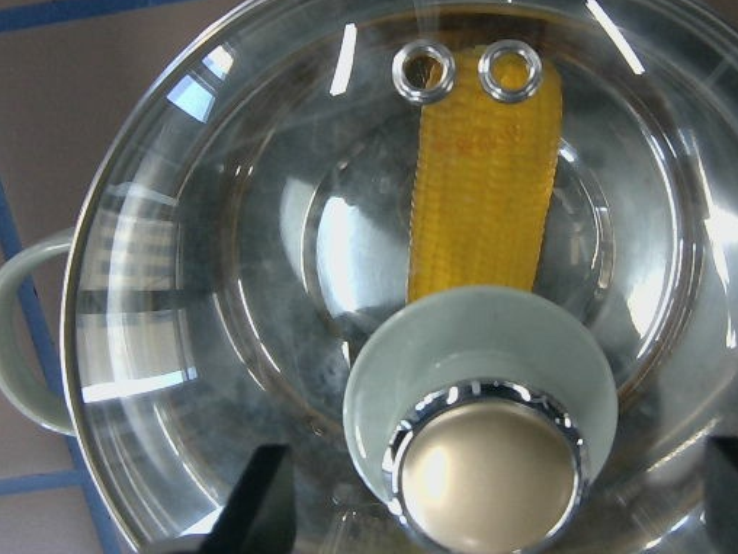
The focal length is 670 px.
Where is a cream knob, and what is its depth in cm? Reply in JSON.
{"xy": [483, 480], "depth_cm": 13.9}
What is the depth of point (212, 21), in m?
0.303
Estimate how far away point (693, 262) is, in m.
0.264
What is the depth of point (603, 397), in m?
0.167
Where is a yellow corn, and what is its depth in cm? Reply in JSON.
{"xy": [483, 191], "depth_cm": 22.9}
